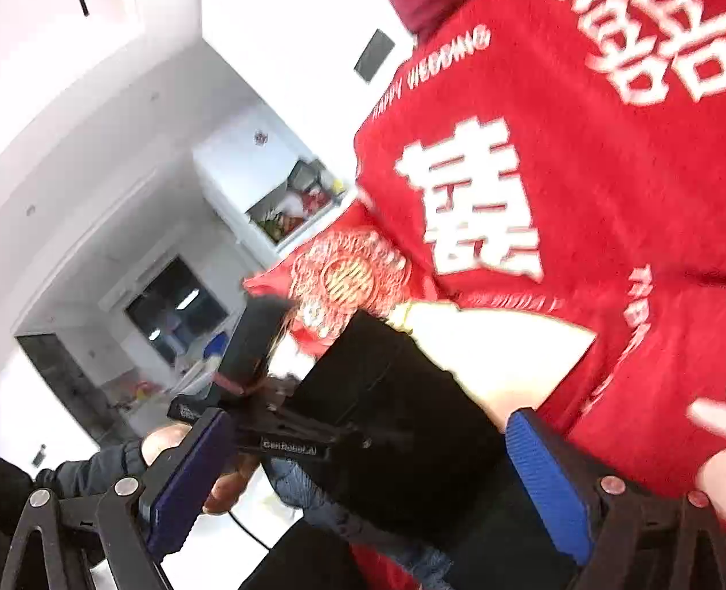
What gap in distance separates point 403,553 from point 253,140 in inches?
123.37

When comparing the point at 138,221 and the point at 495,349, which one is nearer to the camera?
the point at 495,349

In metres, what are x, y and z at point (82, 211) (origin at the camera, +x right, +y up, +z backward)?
(-2.375, 0.748, -2.229)

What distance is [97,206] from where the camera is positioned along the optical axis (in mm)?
2349

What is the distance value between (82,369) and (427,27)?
417.0 cm

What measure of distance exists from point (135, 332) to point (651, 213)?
15.742ft

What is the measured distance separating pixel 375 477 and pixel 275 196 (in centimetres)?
281.6

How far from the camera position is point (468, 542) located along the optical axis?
246mm

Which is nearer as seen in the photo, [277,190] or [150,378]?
[277,190]

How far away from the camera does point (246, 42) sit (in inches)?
53.92

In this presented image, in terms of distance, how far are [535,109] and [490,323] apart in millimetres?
370

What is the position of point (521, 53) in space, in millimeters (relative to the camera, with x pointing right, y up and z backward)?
(243, 382, -414)

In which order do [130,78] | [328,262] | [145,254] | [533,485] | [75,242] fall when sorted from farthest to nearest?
[145,254]
[75,242]
[130,78]
[328,262]
[533,485]

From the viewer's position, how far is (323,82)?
122.4 cm

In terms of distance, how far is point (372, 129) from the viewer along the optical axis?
0.864 m

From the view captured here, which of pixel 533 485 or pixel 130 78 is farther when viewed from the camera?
pixel 130 78

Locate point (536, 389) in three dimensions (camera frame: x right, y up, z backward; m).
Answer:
(0.221, -0.118, -0.400)

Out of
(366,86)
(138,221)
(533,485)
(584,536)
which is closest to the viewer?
(584,536)

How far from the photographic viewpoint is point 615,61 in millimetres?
297

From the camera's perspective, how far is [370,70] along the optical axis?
100.6cm

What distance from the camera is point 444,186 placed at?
0.708 m

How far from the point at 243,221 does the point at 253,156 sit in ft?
1.882

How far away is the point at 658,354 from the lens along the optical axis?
0.281 metres
